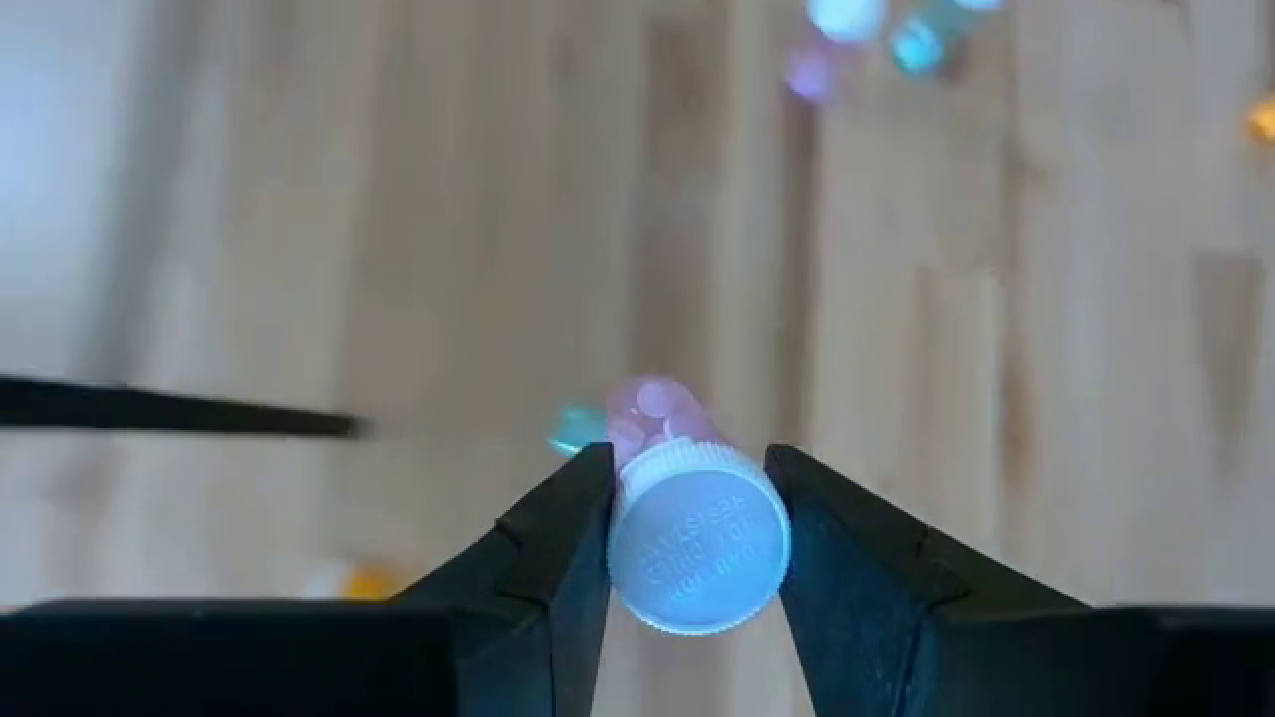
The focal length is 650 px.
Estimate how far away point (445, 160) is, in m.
0.311
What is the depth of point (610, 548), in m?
0.088
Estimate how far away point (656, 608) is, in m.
0.090
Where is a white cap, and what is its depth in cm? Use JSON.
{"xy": [702, 536], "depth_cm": 8.8}
